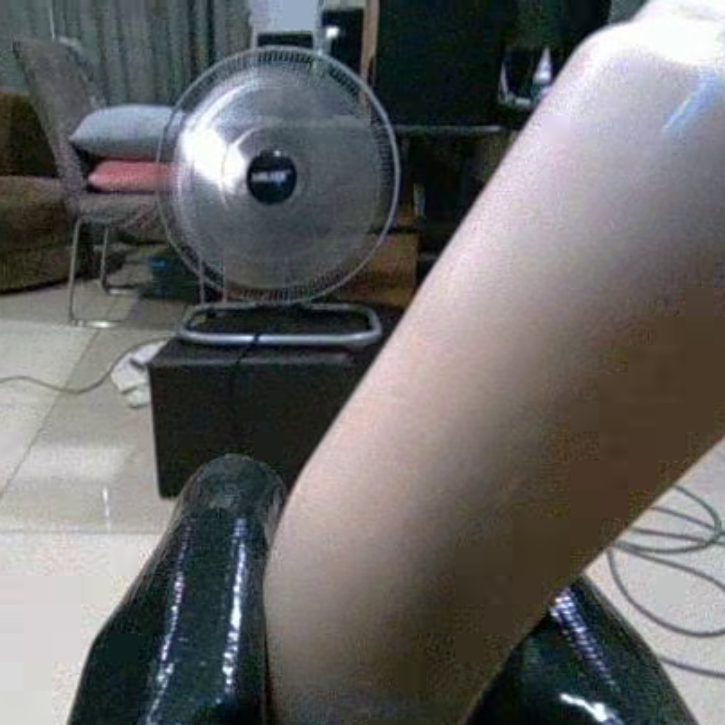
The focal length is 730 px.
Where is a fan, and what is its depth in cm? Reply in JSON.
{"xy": [276, 152], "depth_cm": 120.3}
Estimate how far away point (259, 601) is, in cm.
6.6
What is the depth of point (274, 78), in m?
1.172
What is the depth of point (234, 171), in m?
1.214
